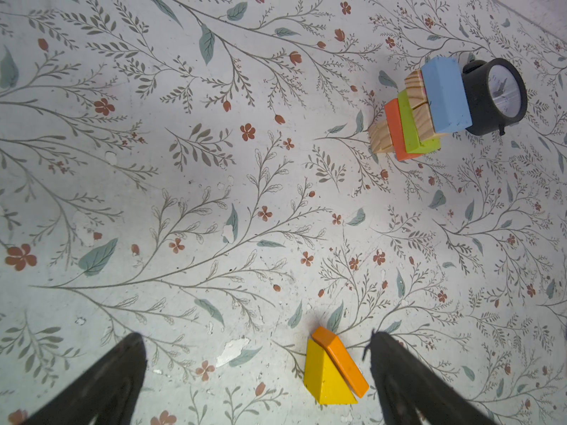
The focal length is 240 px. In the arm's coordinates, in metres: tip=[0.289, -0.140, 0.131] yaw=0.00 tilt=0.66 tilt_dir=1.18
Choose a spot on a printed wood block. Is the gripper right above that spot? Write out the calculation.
Printed wood block: pixel (414, 81)
Going straight down, the gripper lands at: (217, 290)
Error right in the image ≈ 0.172 m
Error up in the image ≈ 0.182 m
Image right, in the arm's axes = (cos(yaw), sin(yaw)) = (cos(0.00), sin(0.00)) = (1.000, 0.000)
Image up, in the arm's axes = (-sin(yaw), cos(yaw)) = (0.000, 1.000)
Move = error right * image right + error up * image up = 0.172 * (1.000, 0.000) + 0.182 * (0.000, 1.000) = (0.172, 0.182) m
Target = tip + move = (0.289, -0.140) + (0.172, 0.182) = (0.461, 0.042) m
Distance to move = sqrt(0.172^2 + 0.182^2) = 0.250 m
Lined up (within 0.02 m)? 0.250 >= 0.02, so no
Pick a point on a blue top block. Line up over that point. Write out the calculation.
Blue top block: pixel (442, 78)
Going straight down, the gripper lands at: (217, 290)
Error right in the image ≈ 0.179 m
Error up in the image ≈ 0.172 m
Image right, in the arm's axes = (cos(yaw), sin(yaw)) = (cos(0.00), sin(0.00)) = (1.000, 0.000)
Image up, in the arm's axes = (-sin(yaw), cos(yaw)) = (0.000, 1.000)
Move = error right * image right + error up * image up = 0.179 * (1.000, 0.000) + 0.172 * (0.000, 1.000) = (0.179, 0.172) m
Target = tip + move = (0.289, -0.140) + (0.179, 0.172) = (0.468, 0.032) m
Distance to move = sqrt(0.179^2 + 0.172^2) = 0.248 m
Lined up already (within 0.02 m)? 0.248 >= 0.02, so no
